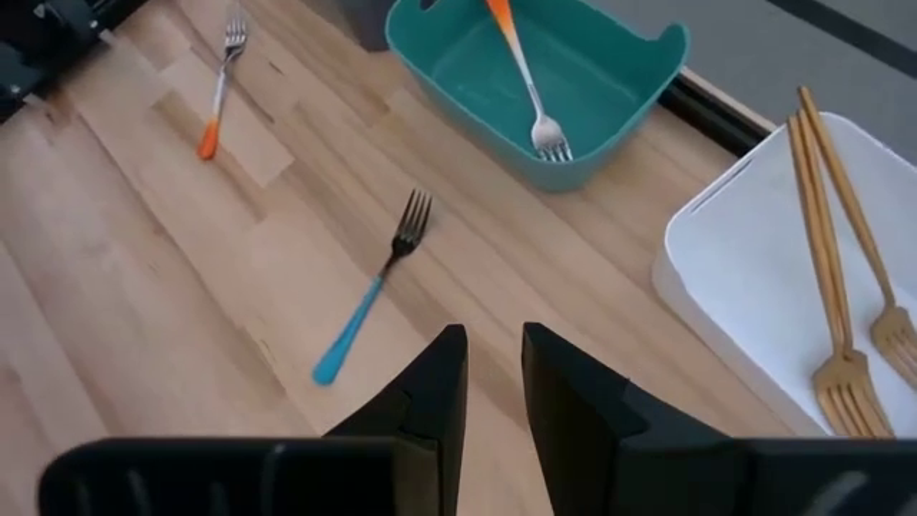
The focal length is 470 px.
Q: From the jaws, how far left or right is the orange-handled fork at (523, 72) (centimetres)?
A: 4.6 centimetres right or so.
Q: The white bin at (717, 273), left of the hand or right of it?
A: That's right.
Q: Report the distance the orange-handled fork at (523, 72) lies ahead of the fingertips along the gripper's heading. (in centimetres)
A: 32.5 centimetres from the fingertips.
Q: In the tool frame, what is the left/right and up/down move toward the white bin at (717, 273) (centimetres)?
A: It's 18.0 centimetres right and 7.2 centimetres down in the gripper's frame.
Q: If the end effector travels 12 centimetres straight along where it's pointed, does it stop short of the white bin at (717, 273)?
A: yes
